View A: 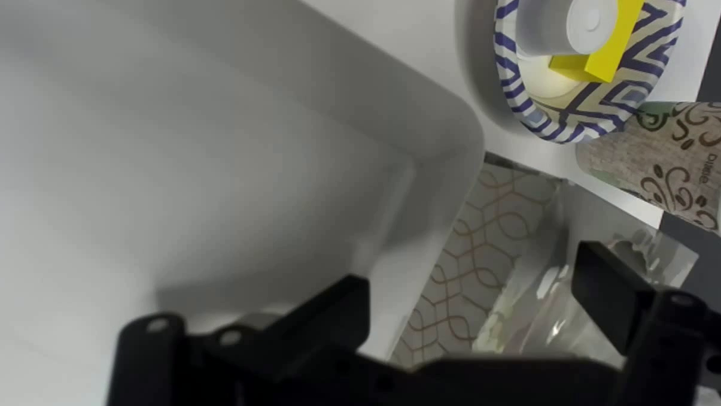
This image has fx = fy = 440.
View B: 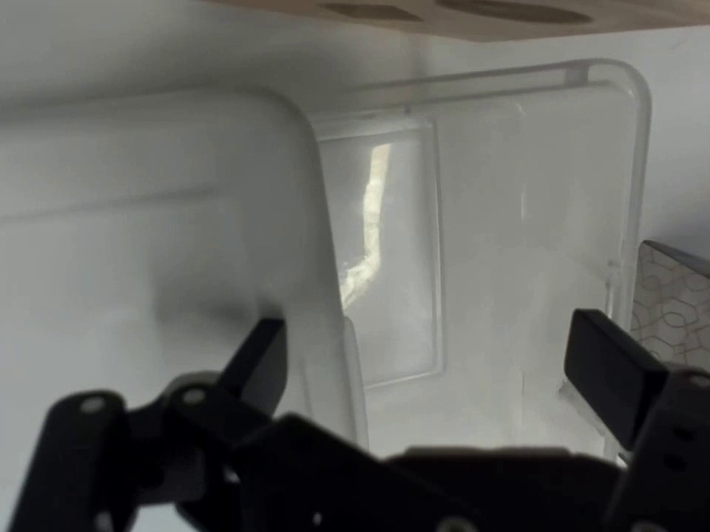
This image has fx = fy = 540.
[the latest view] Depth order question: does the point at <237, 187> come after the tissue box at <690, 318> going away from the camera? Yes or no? no
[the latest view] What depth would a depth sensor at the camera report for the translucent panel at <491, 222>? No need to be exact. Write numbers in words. three hundred one millimetres
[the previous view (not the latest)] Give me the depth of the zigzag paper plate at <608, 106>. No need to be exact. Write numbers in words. two hundred ninety-eight millimetres
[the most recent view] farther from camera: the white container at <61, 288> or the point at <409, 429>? the point at <409, 429>
